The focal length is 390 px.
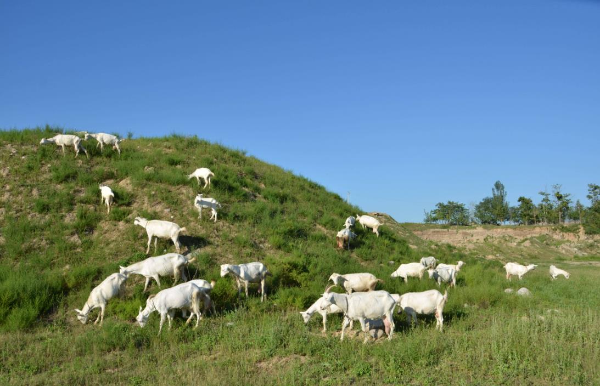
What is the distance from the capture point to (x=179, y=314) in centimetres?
991

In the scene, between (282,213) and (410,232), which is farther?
(410,232)

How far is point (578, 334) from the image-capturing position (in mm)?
7738

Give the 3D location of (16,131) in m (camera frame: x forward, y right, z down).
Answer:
(19.11, -13.90, -3.00)

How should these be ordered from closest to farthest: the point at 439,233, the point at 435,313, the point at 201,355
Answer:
the point at 201,355 < the point at 435,313 < the point at 439,233

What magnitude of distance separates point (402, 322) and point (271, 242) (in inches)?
256

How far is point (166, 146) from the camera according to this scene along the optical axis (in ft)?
68.1

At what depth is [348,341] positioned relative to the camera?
8.32 meters

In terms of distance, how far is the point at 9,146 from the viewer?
17812 mm

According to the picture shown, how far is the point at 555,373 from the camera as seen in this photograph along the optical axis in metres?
6.41

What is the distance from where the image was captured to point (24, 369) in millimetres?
7312

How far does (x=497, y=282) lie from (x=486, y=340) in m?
7.88

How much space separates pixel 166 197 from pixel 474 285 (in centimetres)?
1239

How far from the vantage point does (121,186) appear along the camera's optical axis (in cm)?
1628

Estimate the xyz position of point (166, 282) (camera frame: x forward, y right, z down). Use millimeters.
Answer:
(11406, -3900, 2624)

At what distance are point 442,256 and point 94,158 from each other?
57.4 feet

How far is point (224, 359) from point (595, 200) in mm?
71844

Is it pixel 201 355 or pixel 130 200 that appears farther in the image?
pixel 130 200

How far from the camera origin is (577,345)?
7.30 m

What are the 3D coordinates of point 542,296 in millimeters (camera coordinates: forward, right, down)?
(12586, 7810, 3338)

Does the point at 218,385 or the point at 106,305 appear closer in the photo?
the point at 218,385

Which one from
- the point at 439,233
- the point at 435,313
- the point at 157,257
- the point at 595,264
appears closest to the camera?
the point at 435,313

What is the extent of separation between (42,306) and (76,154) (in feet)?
30.8
